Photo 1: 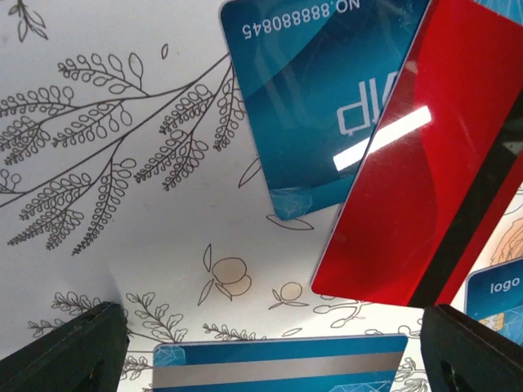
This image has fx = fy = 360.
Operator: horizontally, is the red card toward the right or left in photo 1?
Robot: right
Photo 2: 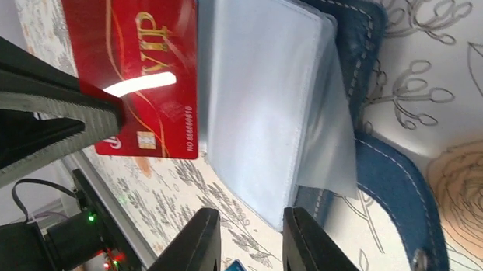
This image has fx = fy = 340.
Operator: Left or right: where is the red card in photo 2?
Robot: left
